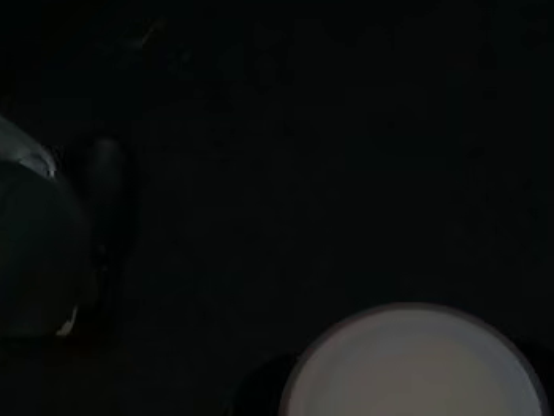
Depth to the spot at (409, 380), please. Answer in centimetres.
7.3 centimeters

I want to know how far the spot at (117, 374) is from the camera. Answer in centimetres.
64.3 centimeters

What distance is the spot at (62, 106) from the camera at in centimetres?
61.6 centimeters

Estimate the real-world distance between the spot at (162, 86) and the spot at (62, 106). Answer in centimetres.
9.2 centimeters

Check: the spot at (298, 393) nearer than 16 centimeters to camera?
yes

Along the viewing direction, how far away is the spot at (185, 269) in centimetres?
64.3 centimeters

The spot at (162, 86) is how far from the camera in centimetres?
62.3 centimeters

